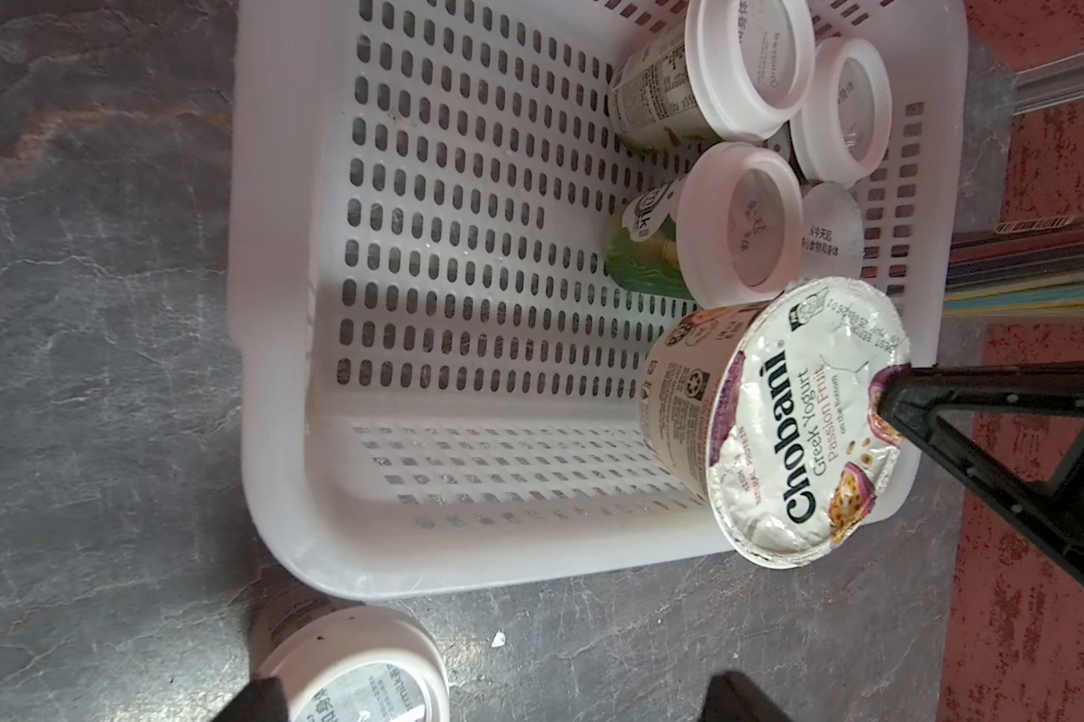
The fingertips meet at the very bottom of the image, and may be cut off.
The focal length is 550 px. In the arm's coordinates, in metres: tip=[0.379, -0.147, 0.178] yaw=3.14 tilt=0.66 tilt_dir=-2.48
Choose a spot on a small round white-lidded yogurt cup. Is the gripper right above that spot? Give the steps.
Small round white-lidded yogurt cup: at (765, 379)
Where the gripper would land: (378, 577)
Gap right in the picture ≈ 0.120 m
Gap up in the picture ≈ 0.046 m
Picture right, in the arm's axes = (cos(yaw), sin(yaw)) = (cos(3.14), sin(3.14)) = (-1.000, 0.002)
Picture up, in the arm's axes = (-sin(yaw), cos(yaw)) = (-0.002, -1.000)
Move = gap right × picture right + gap up × picture up = 0.120 × (-1.000, 0.002) + 0.046 × (-0.002, -1.000) = (-0.120, -0.046) m
Goal = tip + move = (0.379, -0.147) + (-0.120, -0.046) = (0.259, -0.193) m
Length of the move = √((-0.120)² + (-0.046)²) = 0.129 m
Lined up (within 0.02 m)? 0.129 ≥ 0.02, so no
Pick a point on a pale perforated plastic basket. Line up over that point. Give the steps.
Pale perforated plastic basket: at (445, 342)
Where the gripper would land: (378, 577)
Gap right in the picture ≈ 0.071 m
Gap up in the picture ≈ 0.059 m
Picture right, in the arm's axes = (cos(yaw), sin(yaw)) = (cos(3.14), sin(3.14)) = (-1.000, 0.002)
Picture up, in the arm's axes = (-sin(yaw), cos(yaw)) = (-0.002, -1.000)
Move = gap right × picture right + gap up × picture up = 0.071 × (-1.000, 0.002) + 0.059 × (-0.002, -1.000) = (-0.071, -0.059) m
Goal = tip + move = (0.379, -0.147) + (-0.071, -0.059) = (0.308, -0.206) m
Length of the move = √((-0.071)² + (-0.059)²) = 0.092 m
Lined up already (within 0.02 m)? 0.092 ≥ 0.02, so no
